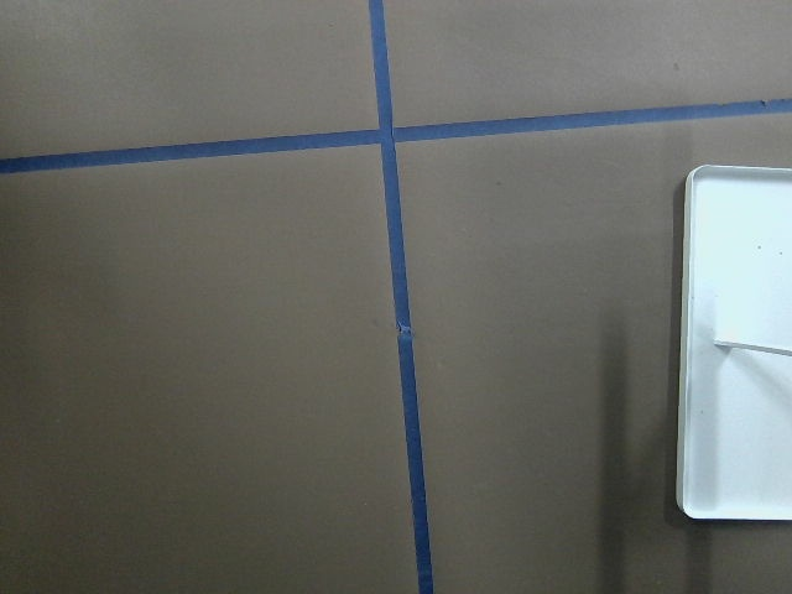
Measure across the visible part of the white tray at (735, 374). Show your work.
True size ≈ 24.3 cm
Edges: (734, 167), (734, 519)
Size in pixels = 519 - 167 = 352 px
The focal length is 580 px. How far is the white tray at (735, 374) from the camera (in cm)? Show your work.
Depth = focal length × true size / size in pixels = 580 × 24.3 / 352 = 40.0 cm
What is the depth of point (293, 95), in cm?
39.3
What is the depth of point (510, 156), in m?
0.40
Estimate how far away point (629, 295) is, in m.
0.40
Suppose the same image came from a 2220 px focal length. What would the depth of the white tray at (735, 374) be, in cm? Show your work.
Depth = focal length × true size / size in pixels = 2220 × 24.3 / 352 = 153.3 cm
